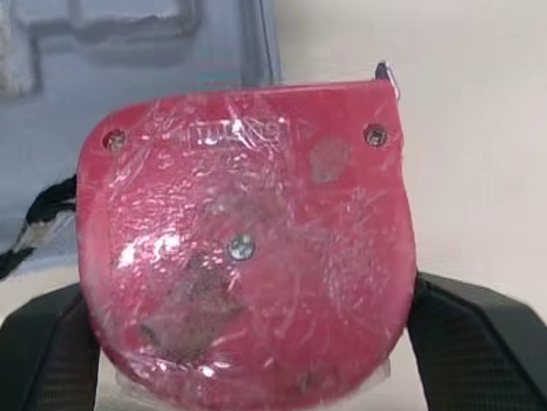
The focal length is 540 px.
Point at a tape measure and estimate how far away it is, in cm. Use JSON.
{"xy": [243, 300], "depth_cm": 8.8}
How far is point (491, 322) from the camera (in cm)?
7.6
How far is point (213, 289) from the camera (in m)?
0.088
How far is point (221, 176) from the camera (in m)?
0.091
